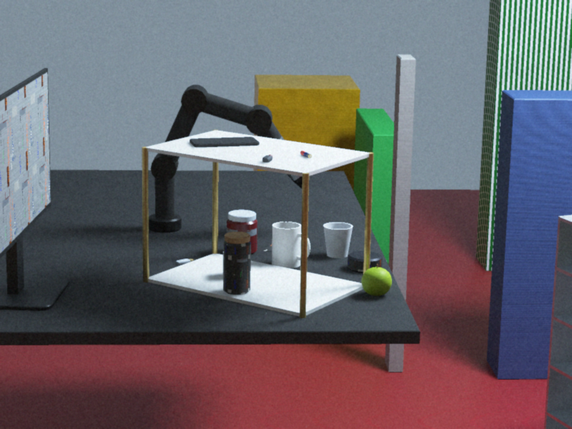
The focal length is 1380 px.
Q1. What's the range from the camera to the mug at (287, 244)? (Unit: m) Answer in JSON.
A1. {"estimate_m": 3.38}

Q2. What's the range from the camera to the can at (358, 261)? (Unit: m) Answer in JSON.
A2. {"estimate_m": 3.36}

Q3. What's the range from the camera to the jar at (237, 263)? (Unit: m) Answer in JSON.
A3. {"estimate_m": 3.13}

